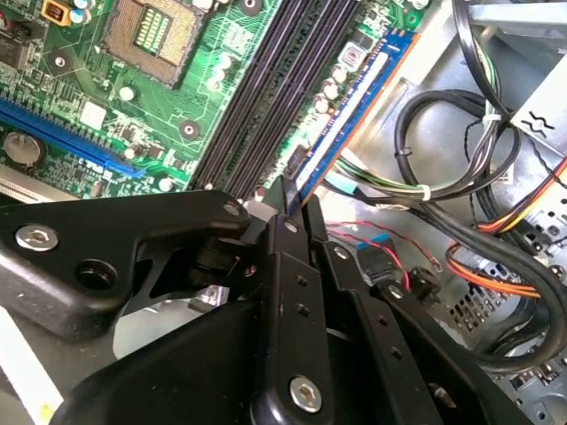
* **point 274,315 range from camera:** 7.7 cm
* **closer to camera (point 212,381 vs point 131,324):** point 212,381
* **depth reading for point 304,45:** 20.6 cm
* **point 322,217 camera distance:** 14.4 cm
* **which farther point 345,322 vs point 515,398:** point 515,398
